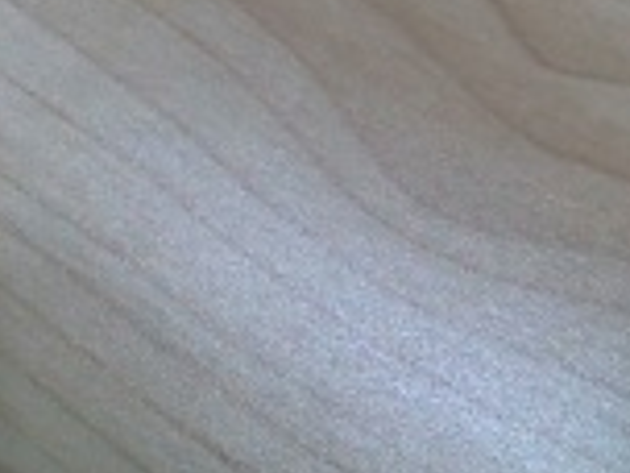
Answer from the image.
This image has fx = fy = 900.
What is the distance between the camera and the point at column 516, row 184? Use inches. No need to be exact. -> 4 in
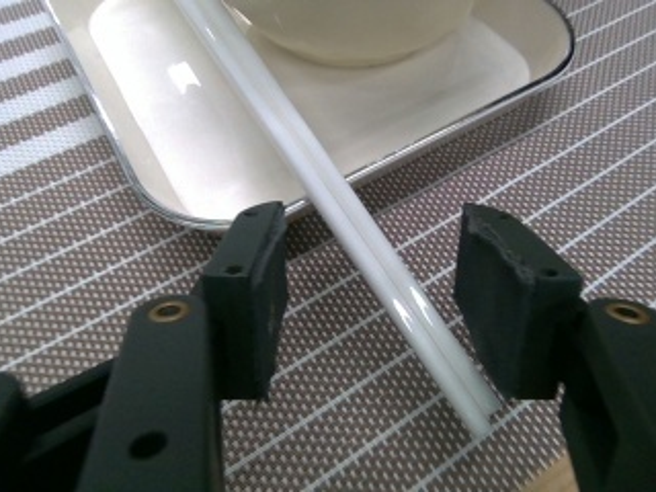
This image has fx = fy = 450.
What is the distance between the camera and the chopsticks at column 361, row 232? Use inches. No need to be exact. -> 4 in
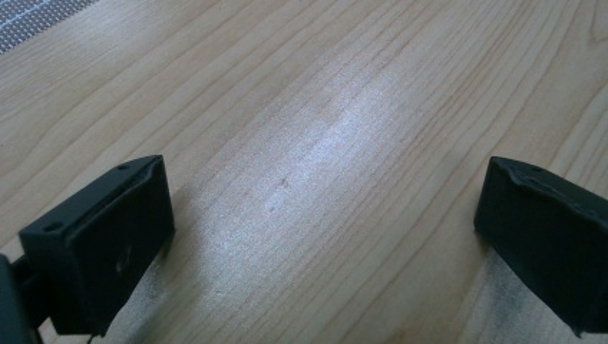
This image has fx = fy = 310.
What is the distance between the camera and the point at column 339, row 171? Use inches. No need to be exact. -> 4 in
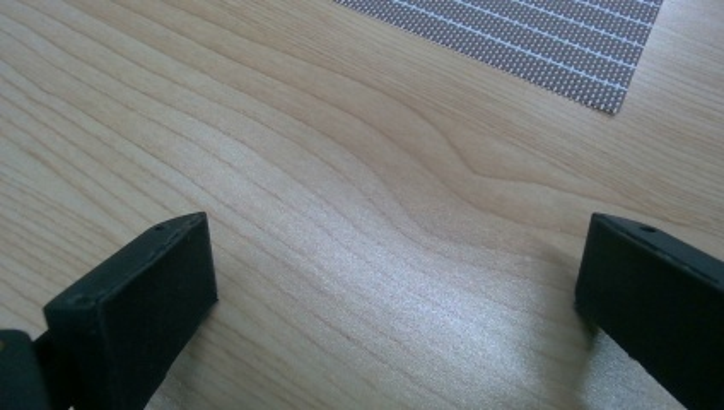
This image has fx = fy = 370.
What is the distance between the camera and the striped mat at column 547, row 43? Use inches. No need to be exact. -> 5 in
